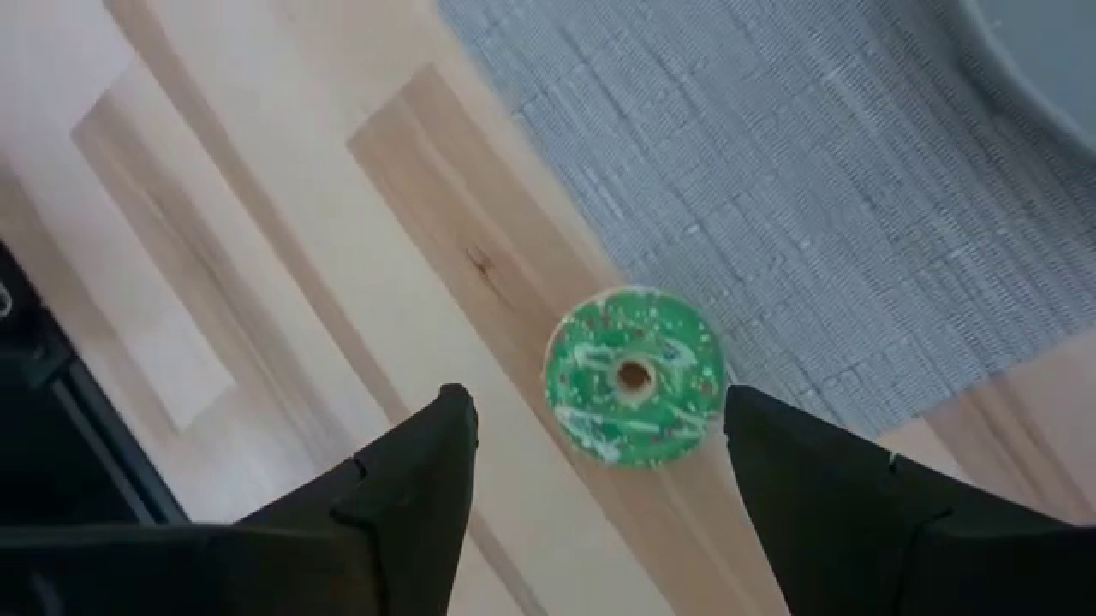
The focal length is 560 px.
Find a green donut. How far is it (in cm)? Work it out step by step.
Position in the image: (634, 361)
Edge pixels: (543, 377), (725, 377)
Span in pixels = 725 − 543 = 182 px
Actual span ≈ 4.7 cm
Depth = focal length × actual span ÷ span in pixels = 560 × 4.7 ÷ 182 = 14.5 cm
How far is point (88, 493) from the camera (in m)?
0.217
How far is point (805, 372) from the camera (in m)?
0.148
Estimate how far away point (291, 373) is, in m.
0.188
